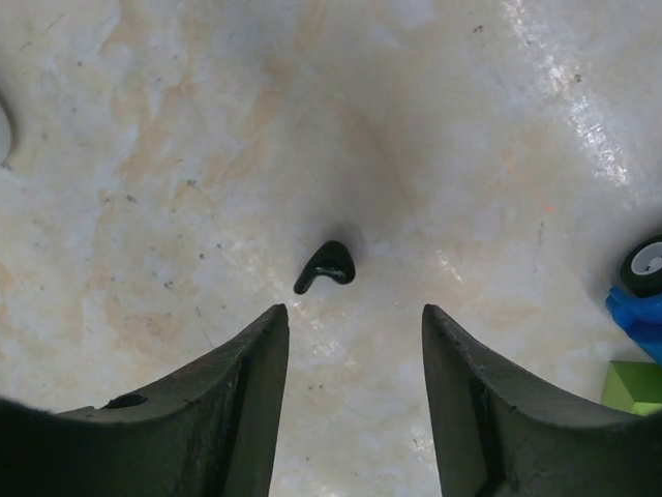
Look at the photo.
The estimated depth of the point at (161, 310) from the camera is 22 centimetres.
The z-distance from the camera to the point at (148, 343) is 23 centimetres.
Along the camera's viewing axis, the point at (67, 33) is 17 centimetres out.
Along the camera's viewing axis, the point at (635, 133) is 14 centimetres out.
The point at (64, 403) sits 26 centimetres from the camera.
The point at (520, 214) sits 16 centimetres from the camera.
